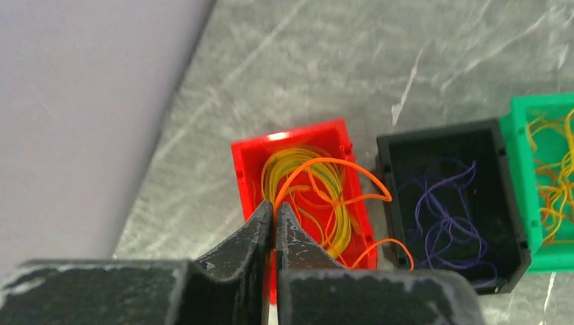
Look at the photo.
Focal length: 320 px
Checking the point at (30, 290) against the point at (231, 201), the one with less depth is the point at (30, 290).
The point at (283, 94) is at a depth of 41.5 centimetres.
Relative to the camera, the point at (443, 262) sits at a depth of 32.4 centimetres.
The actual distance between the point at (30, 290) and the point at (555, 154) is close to 47.8 centimetres.
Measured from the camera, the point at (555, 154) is 36.6 centimetres away.
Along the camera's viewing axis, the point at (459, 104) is 39.1 centimetres out.
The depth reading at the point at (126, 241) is 40.8 centimetres.
